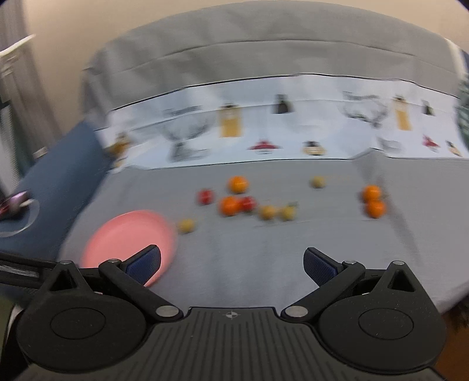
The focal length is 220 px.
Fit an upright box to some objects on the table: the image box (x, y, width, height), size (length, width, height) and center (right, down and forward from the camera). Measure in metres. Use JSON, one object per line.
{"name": "orange fruit", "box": [365, 200, 21, 19], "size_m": [0.052, 0.032, 0.021], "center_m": [0.289, 0.036, 0.376]}
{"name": "yellow-green fruit", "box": [259, 205, 18, 15], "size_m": [0.033, 0.021, 0.016], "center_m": [0.063, 0.044, 0.418]}
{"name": "orange fruit", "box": [219, 196, 22, 20], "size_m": [0.040, 0.032, 0.022], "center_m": [-0.007, 0.033, 0.440]}
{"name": "red apple", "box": [241, 196, 16, 16], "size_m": [0.029, 0.025, 0.018], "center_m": [0.028, 0.030, 0.439]}

